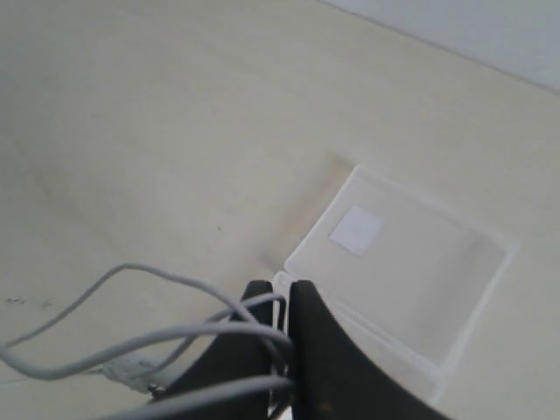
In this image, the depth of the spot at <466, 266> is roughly 26.8 centimeters.
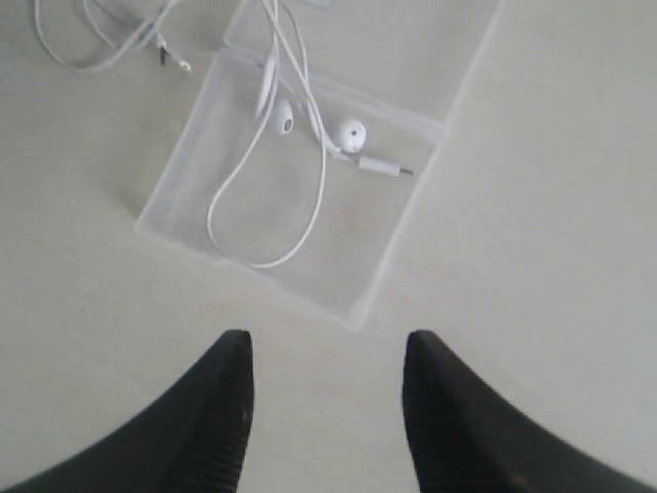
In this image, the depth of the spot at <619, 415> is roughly 20.9 centimeters.
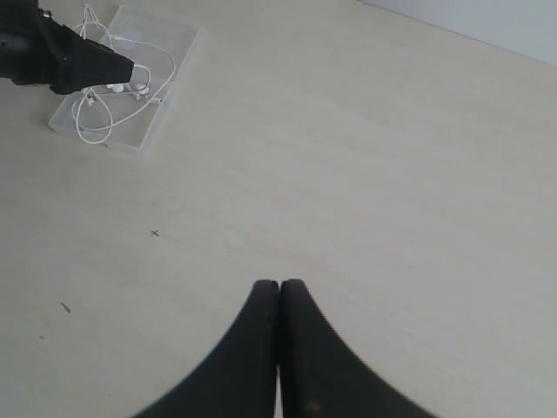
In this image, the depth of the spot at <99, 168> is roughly 46.9 centimeters.
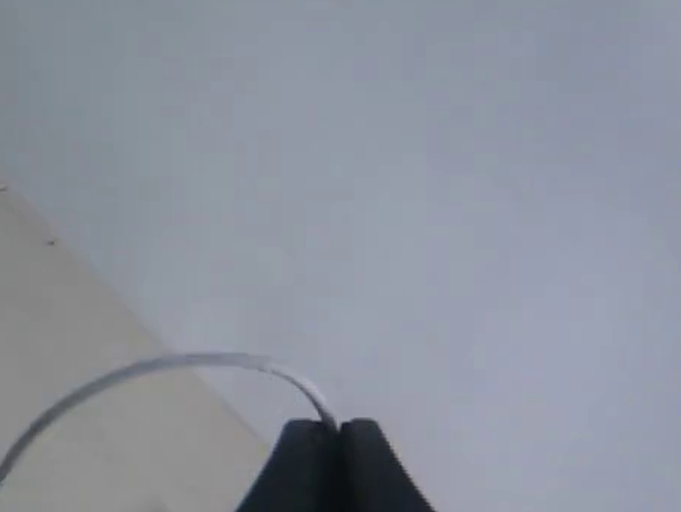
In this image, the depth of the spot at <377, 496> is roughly 9.0 centimeters.
